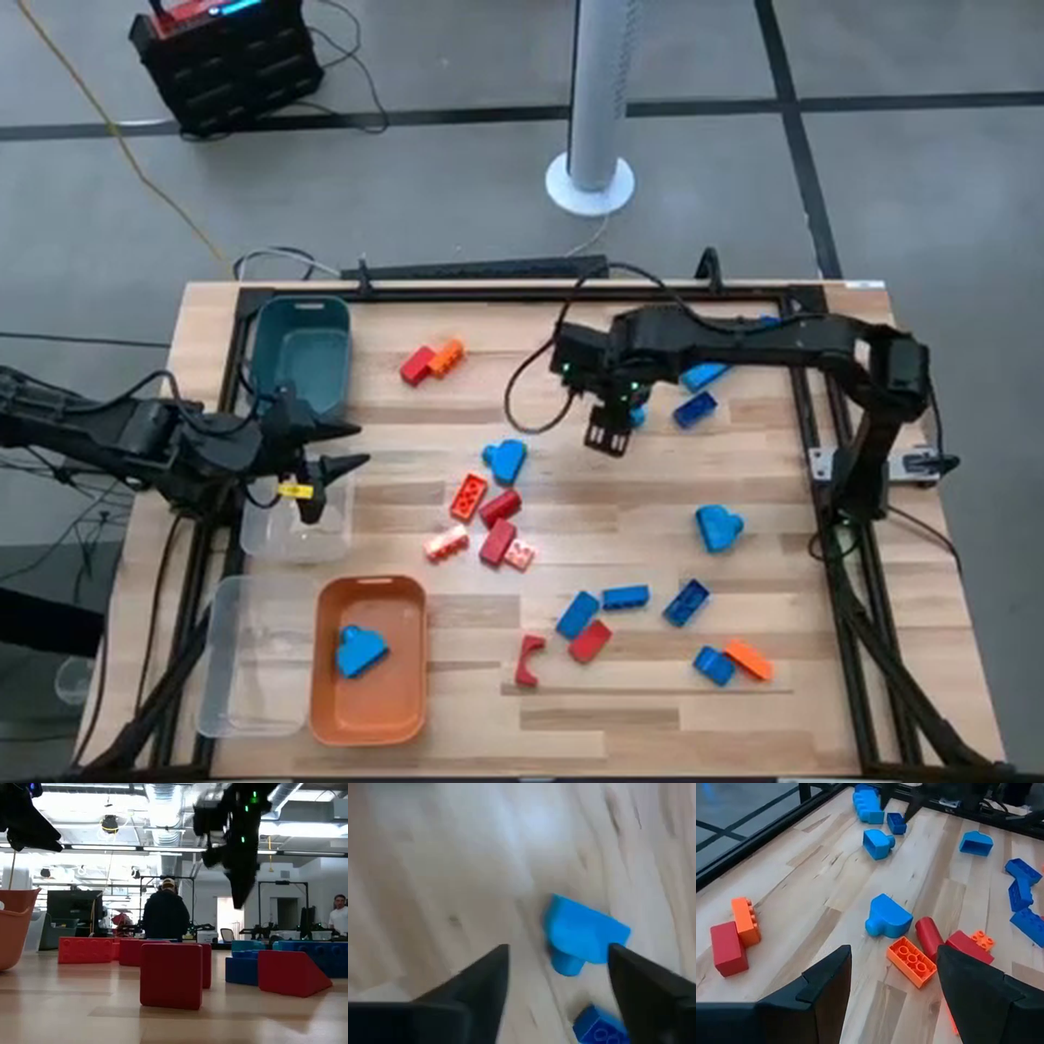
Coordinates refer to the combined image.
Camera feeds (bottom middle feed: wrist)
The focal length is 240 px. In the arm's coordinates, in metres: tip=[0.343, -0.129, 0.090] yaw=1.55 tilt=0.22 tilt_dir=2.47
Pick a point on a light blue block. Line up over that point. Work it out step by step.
Light blue block: pixel (586, 934)
Spot straight below the gripper: (532, 917)
Gap right in the picture ≈ 0.040 m
Gap up in the picture ≈ -0.010 m
Picture right, in the arm's axes = (cos(yaw), sin(yaw)) = (cos(1.55), sin(1.55)) = (0.021, 1.000)
Picture up, in the arm's axes = (-sin(yaw), cos(yaw)) = (-1.000, 0.021)
Move = gap right × picture right + gap up × picture up = 0.040 × (0.021, 1.000) + (-0.010) × (-1.000, 0.021) = (0.011, 0.040) m
New position = tip + move = (0.343, -0.129) + (0.011, 0.040) = (0.354, -0.089) m
Length of the move = √(0.011² + 0.040²) = 0.041 m
Lined up already (within 0.02 m)? 0.041 ≥ 0.02, so no
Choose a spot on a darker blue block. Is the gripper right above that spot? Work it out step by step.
Darker blue block: pixel (603, 1029)
Spot straight below the gripper: (532, 917)
Gap right in the picture ≈ 0.064 m
Gap up in the picture ≈ -0.103 m
Picture right, in the arm's axes = (cos(yaw), sin(yaw)) = (cos(1.55), sin(1.55)) = (0.021, 1.000)
Picture up, in the arm's axes = (-sin(yaw), cos(yaw)) = (-1.000, 0.021)
Move = gap right × picture right + gap up × picture up = 0.064 × (0.021, 1.000) + (-0.103) × (-1.000, 0.021) = (0.104, 0.062) m
New position = tip + move = (0.343, -0.129) + (0.104, 0.062) = (0.447, -0.067) m
Length of the move = √(0.104² + 0.062²) = 0.121 m
Lined up (within 0.02 m)? 0.121 ≥ 0.02, so no
